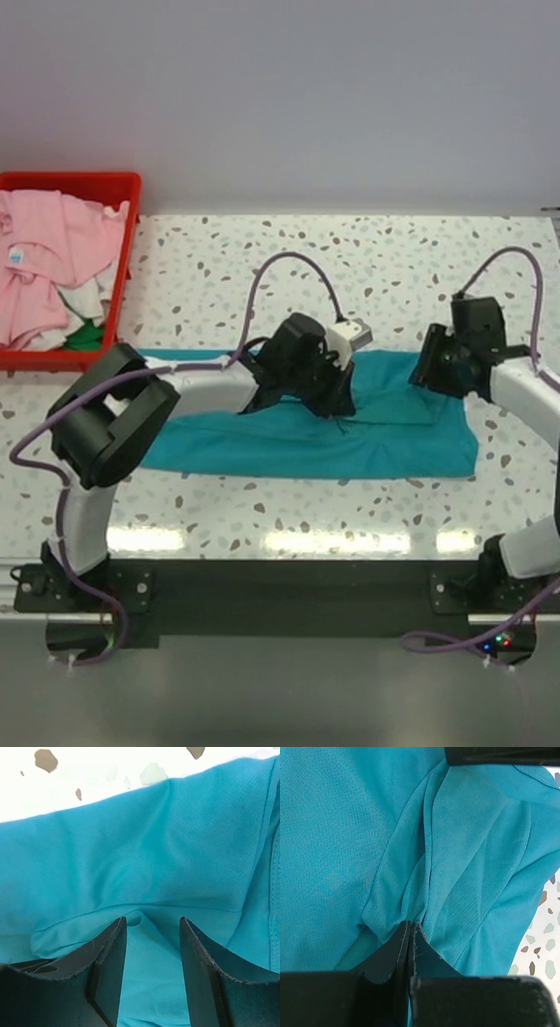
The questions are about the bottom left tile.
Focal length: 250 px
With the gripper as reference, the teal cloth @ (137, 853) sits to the left.
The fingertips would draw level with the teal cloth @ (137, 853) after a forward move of 53 mm.
